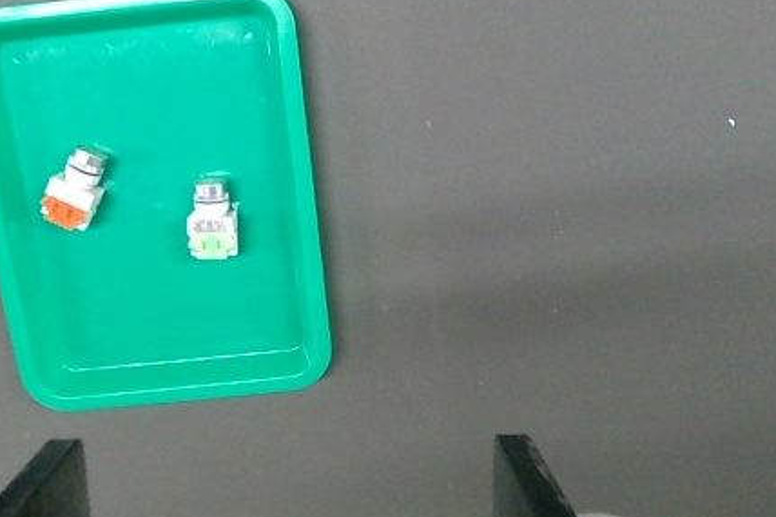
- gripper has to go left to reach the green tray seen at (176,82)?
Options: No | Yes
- Yes
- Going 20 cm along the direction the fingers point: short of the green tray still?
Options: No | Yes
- Yes
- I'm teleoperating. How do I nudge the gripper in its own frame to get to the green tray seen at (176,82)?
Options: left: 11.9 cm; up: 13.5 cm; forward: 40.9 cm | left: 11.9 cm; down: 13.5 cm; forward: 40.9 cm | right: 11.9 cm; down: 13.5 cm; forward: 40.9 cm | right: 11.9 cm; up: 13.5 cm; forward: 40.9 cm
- left: 11.9 cm; up: 13.5 cm; forward: 40.9 cm
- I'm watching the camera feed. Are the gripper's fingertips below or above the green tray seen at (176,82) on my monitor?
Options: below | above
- below
